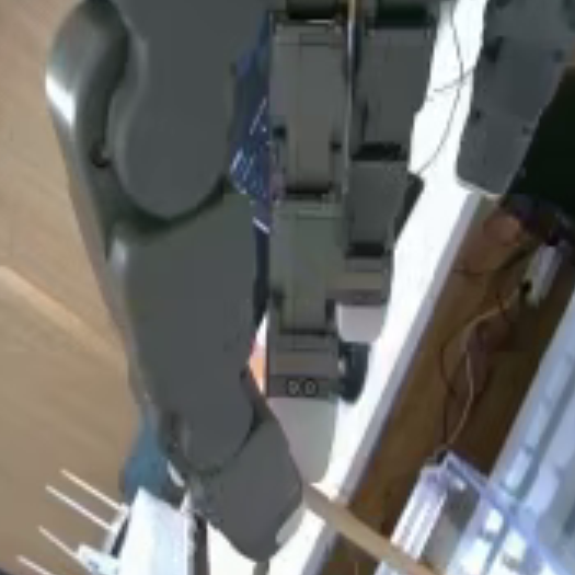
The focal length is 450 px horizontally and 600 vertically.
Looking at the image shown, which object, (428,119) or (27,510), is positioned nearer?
(428,119)

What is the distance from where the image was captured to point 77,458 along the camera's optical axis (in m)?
2.725

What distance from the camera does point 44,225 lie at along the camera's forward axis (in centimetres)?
259.7

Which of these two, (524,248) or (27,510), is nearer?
(524,248)

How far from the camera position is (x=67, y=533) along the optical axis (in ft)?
9.005

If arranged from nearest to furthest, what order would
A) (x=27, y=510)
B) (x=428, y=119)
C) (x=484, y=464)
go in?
1. (x=428, y=119)
2. (x=484, y=464)
3. (x=27, y=510)

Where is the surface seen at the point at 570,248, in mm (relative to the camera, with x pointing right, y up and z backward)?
(806, 85, -1290)

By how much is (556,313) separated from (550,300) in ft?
0.155

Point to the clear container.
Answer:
(428, 497)

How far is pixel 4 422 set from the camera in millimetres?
2623

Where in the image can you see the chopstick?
[399,560]

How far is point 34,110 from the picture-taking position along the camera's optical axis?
254.1cm

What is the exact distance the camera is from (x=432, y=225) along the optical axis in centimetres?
63.3

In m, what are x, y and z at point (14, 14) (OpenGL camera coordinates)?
(-1.517, 1.144, -2.477)

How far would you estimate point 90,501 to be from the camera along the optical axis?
9.016ft

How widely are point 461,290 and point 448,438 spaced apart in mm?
464

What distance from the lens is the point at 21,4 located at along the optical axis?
247.9 centimetres

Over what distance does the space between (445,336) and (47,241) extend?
222.2 cm

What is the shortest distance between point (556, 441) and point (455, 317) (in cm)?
153.1
